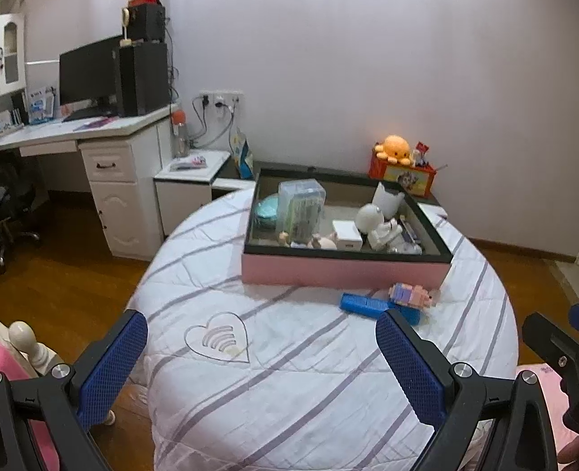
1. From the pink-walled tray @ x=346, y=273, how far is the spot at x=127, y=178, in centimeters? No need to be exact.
Approx. 110 cm
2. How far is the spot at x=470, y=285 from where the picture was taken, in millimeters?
Approx. 368 mm
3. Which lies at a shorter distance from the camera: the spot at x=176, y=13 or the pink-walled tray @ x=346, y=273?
The pink-walled tray @ x=346, y=273
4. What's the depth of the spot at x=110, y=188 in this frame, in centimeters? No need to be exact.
Approx. 108 cm
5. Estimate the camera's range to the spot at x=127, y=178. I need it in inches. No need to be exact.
Approx. 42 in
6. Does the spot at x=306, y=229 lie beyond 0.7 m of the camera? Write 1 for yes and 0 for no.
0
